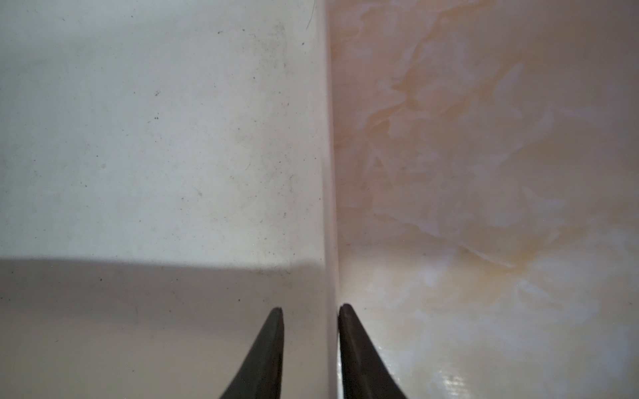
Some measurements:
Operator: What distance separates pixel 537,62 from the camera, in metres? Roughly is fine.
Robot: It's 0.11 metres away.
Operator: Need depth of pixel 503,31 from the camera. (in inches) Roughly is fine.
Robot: Roughly 5 inches.
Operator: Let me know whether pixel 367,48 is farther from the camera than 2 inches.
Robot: yes
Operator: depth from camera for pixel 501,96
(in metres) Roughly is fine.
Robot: That's 0.12 metres.
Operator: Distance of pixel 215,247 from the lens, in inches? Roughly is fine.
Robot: Maybe 6 inches.
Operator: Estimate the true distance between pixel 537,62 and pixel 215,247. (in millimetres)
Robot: Close to 203 millimetres.
